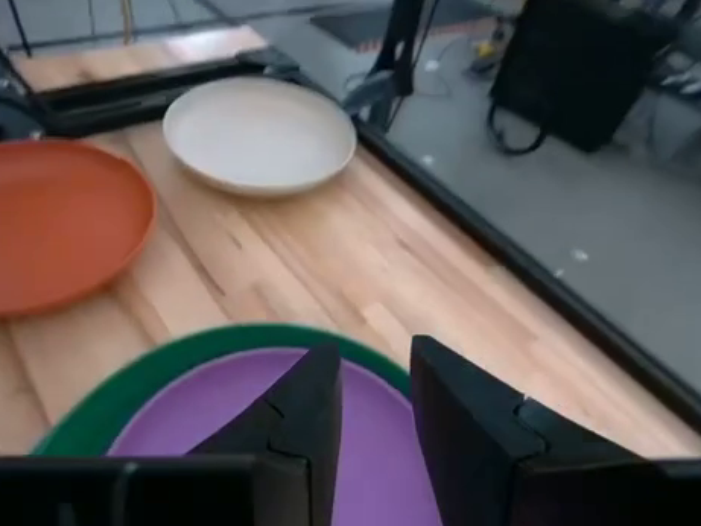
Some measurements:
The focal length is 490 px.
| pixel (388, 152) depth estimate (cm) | 55.5 |
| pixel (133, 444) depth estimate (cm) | 25.7 |
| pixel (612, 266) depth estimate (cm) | 181.1 |
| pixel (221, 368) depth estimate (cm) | 30.5 |
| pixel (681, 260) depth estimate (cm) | 191.3 |
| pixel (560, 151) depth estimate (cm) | 230.7 |
